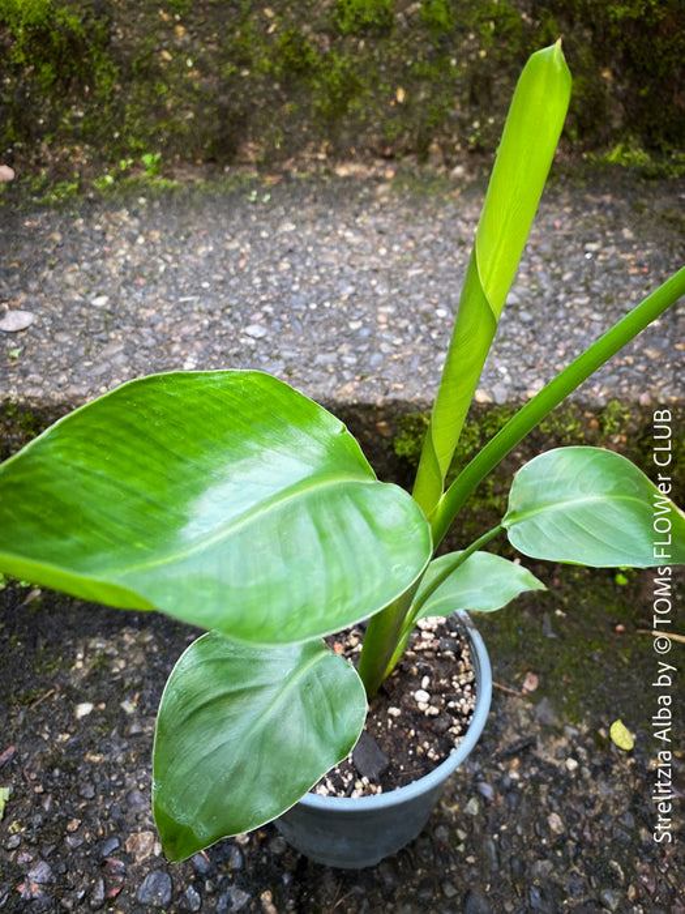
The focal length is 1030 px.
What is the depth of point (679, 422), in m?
0.837
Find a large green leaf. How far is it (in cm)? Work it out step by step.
Pixel: (247, 737)
Opposite edges: (155, 820), (335, 656)
Size in the image = sqrt((335 - 155)**2 + (820 - 656)**2) = 244 px
True size ~ 13.3 cm
Depth = focal length * true size / size in the image = 1030 * 13.3 / 244 = 56.1 cm
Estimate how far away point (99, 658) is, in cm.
81.8
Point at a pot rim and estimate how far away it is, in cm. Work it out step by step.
Pixel: (452, 759)
Opposite edges: (339, 811), (491, 670)
Size in the image = sqrt((491 - 339)**2 + (811 - 670)**2) = 207 px
True size ~ 12.7 cm
Depth = focal length * true size / size in the image = 1030 * 12.7 / 207 = 63.2 cm
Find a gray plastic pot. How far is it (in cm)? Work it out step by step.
Pixel: (392, 808)
Opposite edges: (319, 861), (491, 673)
Size in the image = sqrt((491 - 319)**2 + (861 - 673)**2) = 255 px
True size ~ 16.4 cm
Depth = focal length * true size / size in the image = 1030 * 16.4 / 255 = 66.2 cm
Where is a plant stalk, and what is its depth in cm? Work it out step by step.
Pixel: (382, 641)
Opposite edges: (367, 697), (416, 583)
Size in the image = sqrt((416 - 367)**2 + (697 - 583)**2) = 124 px
True size ~ 7.6 cm
Depth = focal length * true size / size in the image = 1030 * 7.6 / 124 = 63.1 cm
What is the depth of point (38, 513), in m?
0.411
